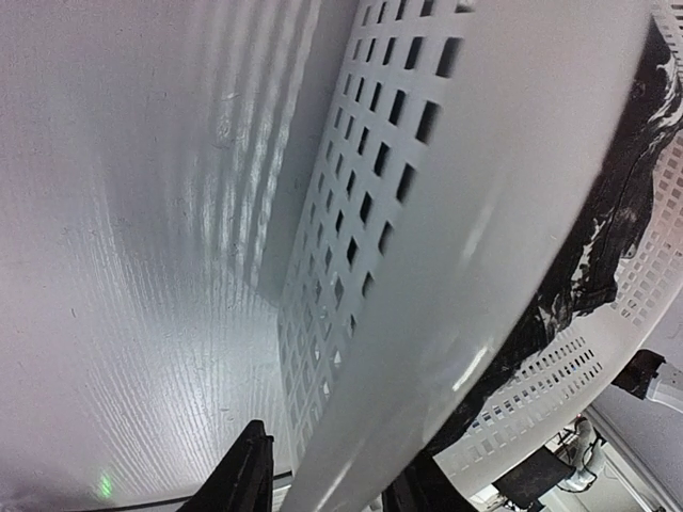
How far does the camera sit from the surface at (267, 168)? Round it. 12 cm.
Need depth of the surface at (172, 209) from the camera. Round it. 12 cm.
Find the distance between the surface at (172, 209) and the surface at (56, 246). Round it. 5 cm.
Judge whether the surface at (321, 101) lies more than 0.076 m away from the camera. Yes.
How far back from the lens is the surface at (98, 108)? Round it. 9 cm.
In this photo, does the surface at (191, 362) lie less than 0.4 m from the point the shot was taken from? Yes.
